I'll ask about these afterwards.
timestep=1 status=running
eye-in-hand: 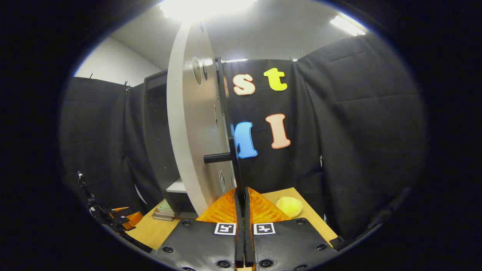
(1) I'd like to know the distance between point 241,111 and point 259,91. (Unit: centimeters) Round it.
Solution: 10
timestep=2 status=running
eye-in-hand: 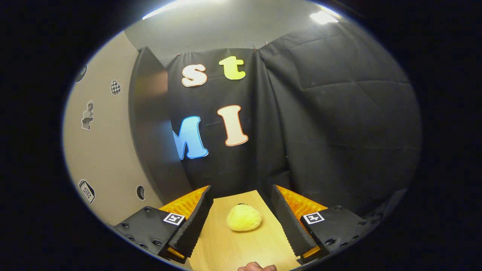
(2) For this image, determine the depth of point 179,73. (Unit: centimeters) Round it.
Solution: 26
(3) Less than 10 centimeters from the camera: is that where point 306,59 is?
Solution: no
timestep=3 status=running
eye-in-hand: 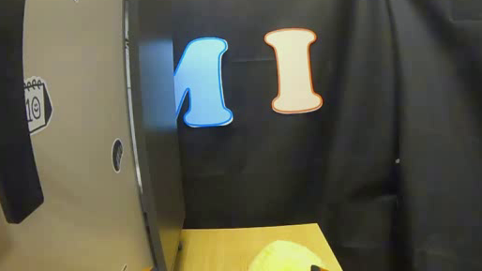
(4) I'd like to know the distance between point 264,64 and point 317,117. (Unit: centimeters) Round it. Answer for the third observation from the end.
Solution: 28
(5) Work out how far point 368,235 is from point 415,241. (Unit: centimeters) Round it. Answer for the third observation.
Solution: 7
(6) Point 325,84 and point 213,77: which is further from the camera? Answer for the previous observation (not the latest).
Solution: point 213,77
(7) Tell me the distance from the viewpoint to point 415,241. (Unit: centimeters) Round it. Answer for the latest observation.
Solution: 32
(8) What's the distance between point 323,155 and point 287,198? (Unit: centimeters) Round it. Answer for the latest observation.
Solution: 8
